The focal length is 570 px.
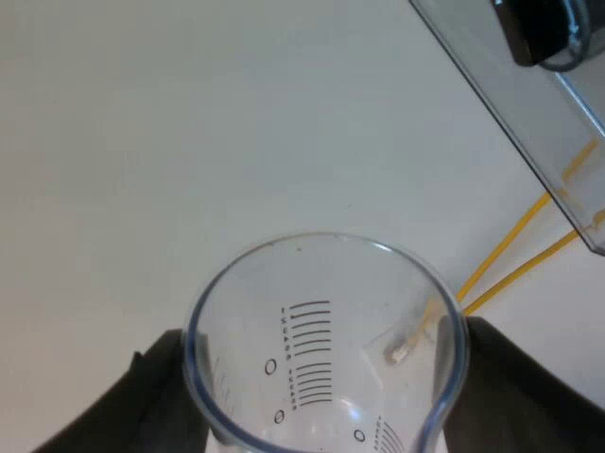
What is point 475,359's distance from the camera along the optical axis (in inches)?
3.90

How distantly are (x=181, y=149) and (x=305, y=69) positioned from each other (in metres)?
0.224

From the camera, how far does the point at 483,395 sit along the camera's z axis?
93mm

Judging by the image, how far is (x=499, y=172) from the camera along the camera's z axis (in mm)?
945

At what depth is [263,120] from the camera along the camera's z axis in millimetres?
845

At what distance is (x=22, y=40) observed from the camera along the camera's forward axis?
30.95 inches

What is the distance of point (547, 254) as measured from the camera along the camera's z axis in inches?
35.85

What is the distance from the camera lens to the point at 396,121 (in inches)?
36.47

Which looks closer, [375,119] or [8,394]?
[8,394]

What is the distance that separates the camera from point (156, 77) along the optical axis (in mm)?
815

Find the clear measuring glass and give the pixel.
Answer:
(321, 330)

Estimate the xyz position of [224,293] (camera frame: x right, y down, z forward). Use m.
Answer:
(-0.018, 0.011, 0.118)

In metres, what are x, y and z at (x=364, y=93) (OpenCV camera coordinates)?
(0.085, -0.232, 0.904)

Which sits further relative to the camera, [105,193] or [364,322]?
[105,193]

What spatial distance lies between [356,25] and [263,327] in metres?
0.823

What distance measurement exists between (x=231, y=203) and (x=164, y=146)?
0.120 meters

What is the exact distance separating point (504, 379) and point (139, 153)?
76.4cm

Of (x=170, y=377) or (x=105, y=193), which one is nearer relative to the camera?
(x=170, y=377)
